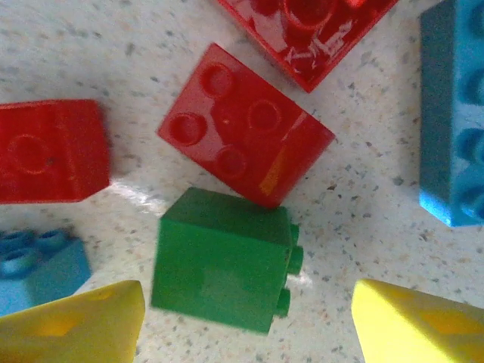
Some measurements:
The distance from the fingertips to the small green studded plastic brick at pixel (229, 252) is 1.8cm.
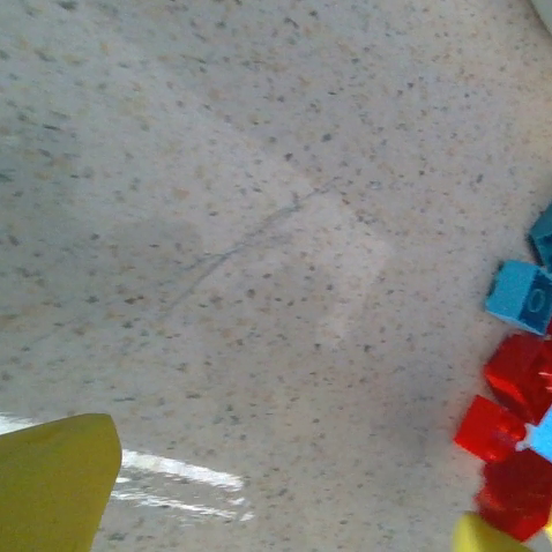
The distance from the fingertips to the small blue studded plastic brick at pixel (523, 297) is 17.4cm.
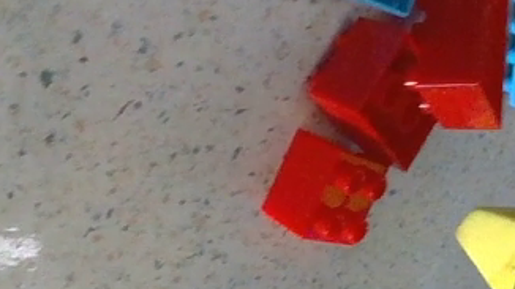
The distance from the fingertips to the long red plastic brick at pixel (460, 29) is 13.8cm.
